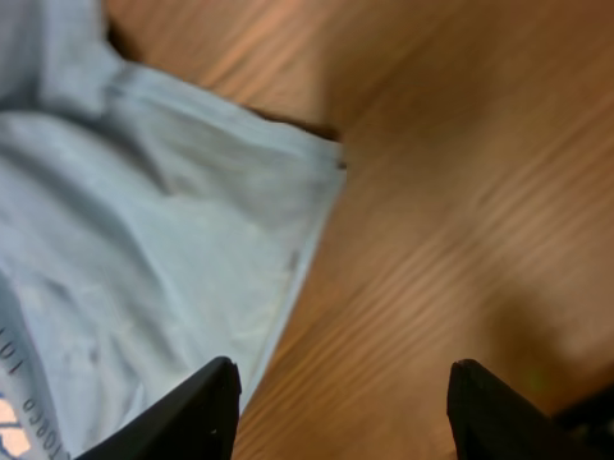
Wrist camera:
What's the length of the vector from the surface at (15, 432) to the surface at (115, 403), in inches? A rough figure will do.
4 in
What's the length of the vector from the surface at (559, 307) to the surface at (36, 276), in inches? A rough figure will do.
14 in
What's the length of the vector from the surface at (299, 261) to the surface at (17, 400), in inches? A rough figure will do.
11 in
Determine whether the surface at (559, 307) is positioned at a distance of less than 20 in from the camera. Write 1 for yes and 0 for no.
1
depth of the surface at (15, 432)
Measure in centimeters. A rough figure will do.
37 cm
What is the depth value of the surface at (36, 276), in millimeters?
301 mm
